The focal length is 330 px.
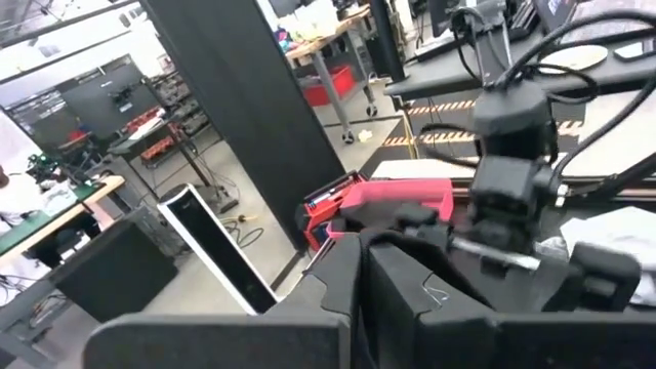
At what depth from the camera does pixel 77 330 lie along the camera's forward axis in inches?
104.46

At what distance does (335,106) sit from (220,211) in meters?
1.563

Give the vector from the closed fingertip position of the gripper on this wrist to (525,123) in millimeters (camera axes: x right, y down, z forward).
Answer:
(161, -75, 181)

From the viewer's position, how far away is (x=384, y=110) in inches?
146.57

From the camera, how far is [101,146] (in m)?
2.878

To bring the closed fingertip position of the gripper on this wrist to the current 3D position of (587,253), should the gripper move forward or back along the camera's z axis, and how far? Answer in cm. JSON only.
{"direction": "forward", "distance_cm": 13.9}

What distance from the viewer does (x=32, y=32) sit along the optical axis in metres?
3.935

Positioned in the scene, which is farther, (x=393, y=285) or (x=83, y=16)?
(x=83, y=16)

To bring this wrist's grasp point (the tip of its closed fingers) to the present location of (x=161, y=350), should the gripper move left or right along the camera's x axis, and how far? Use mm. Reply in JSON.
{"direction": "left", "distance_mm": 28}

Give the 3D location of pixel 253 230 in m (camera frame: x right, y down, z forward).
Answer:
(-0.650, 0.358, 2.799)

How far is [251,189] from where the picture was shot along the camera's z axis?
3.487 meters

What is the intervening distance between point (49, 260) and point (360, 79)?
319.7 centimetres

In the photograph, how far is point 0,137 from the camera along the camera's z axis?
10.369 feet

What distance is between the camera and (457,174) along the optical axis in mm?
833

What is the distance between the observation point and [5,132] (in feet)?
10.469

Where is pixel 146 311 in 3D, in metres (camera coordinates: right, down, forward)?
(-1.388, 0.927, 2.472)

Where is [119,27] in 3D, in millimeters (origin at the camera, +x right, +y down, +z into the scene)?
(-2828, -2146, 4392)

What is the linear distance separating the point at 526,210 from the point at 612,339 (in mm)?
262

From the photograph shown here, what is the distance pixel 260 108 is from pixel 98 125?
1.807 meters

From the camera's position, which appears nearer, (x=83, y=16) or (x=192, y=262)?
(x=192, y=262)

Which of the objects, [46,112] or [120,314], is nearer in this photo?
[120,314]

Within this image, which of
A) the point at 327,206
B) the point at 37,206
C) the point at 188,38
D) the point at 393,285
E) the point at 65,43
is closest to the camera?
the point at 393,285

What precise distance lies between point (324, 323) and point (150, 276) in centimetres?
291.9

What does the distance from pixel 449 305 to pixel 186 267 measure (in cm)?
302.6

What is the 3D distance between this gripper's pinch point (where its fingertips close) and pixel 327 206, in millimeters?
1803

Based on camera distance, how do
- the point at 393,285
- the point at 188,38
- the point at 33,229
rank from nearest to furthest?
the point at 393,285 < the point at 188,38 < the point at 33,229

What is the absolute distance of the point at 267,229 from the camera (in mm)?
2731
